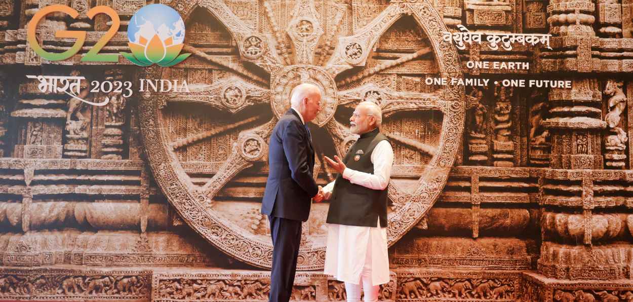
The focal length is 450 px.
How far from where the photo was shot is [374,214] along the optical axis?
2.89 meters

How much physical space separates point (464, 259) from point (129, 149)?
10.5 feet

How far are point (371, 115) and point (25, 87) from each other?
10.6 ft

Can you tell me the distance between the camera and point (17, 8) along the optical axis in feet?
13.6

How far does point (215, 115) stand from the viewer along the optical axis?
4.11 meters

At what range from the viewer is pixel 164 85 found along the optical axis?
4020 mm

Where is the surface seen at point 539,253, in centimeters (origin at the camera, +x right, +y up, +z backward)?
(206, -94, -411)

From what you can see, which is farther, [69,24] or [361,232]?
[69,24]

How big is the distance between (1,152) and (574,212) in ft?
17.0

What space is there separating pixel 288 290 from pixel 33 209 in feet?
8.67

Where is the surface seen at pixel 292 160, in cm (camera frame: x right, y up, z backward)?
(-15, -6, -282)

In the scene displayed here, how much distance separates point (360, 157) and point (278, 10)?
185cm

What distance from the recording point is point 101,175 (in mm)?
4039

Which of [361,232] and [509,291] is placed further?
[509,291]

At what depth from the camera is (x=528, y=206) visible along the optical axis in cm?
416

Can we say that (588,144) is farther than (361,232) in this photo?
Yes

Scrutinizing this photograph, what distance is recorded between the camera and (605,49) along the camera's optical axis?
160 inches

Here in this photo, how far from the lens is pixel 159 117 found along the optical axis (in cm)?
400

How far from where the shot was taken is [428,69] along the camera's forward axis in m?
4.20

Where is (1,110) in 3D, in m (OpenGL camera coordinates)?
(-2.87, 0.37, -4.06)

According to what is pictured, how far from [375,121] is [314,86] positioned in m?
0.48
